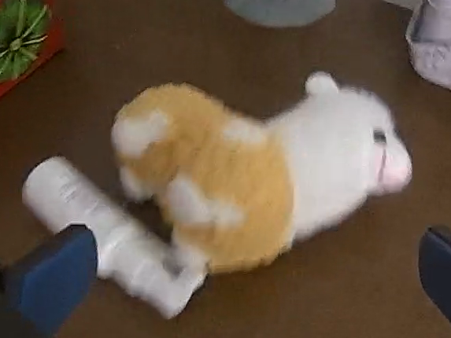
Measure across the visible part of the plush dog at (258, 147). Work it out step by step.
True size ≈ 11.2 cm
Opposite edges: (156, 205), (363, 89)
Size in pixels = √((363 − 156)² + (205 − 89)²) = 237 px
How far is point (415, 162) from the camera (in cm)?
31.8
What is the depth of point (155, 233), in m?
0.280
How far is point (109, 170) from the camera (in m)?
0.308
